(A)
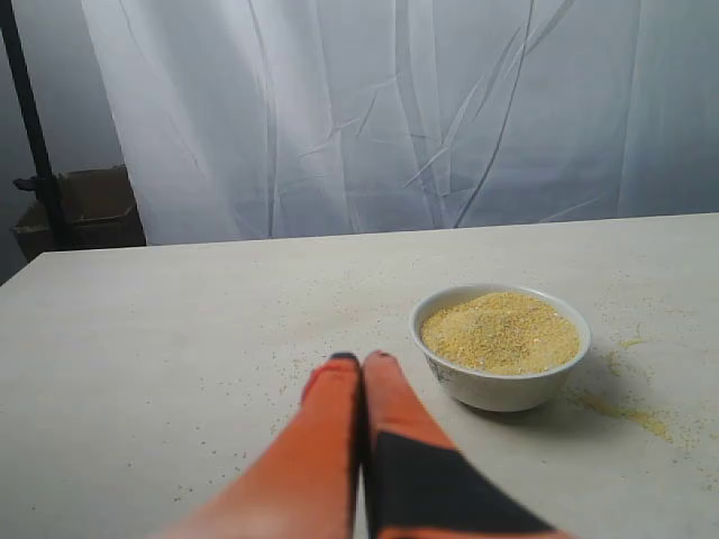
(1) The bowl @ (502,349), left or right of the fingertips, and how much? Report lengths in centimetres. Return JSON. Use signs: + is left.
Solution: {"left_cm": -10.2}
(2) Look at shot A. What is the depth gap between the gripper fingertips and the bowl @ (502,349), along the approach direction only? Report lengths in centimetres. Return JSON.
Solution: {"value_cm": 24.4}
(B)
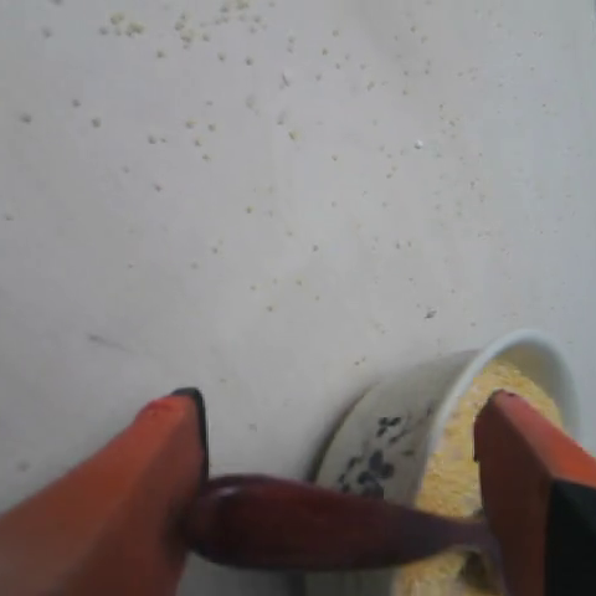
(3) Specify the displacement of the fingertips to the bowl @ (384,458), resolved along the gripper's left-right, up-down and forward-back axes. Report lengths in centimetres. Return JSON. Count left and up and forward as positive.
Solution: {"left_cm": -0.9, "up_cm": -2.7, "forward_cm": 2.7}
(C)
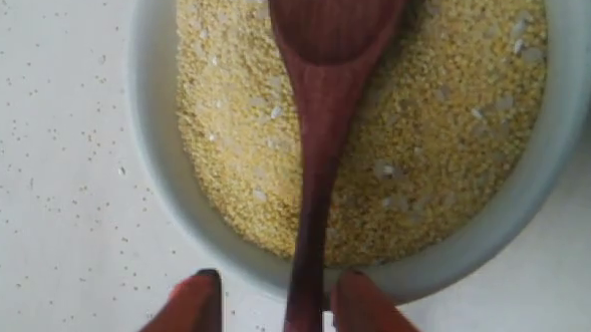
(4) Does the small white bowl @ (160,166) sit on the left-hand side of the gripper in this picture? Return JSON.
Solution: {"value": true}
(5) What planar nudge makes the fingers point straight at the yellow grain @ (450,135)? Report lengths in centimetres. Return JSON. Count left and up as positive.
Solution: {"left_cm": -4.0, "up_cm": 3.8}
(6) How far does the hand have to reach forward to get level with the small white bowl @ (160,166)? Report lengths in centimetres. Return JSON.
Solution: {"value_cm": 4.6}
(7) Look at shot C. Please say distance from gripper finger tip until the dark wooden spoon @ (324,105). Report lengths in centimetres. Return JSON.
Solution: {"value_cm": 5.1}
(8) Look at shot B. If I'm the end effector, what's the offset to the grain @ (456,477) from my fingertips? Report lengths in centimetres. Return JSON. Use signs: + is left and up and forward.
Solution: {"left_cm": -3.0, "up_cm": -4.3, "forward_cm": 3.9}
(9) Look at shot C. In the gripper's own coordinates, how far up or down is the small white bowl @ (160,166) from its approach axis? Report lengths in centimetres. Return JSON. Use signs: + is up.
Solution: {"up_cm": 1.9}
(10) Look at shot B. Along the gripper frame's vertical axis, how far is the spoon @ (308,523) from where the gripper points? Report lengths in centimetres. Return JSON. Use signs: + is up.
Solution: {"up_cm": -0.4}
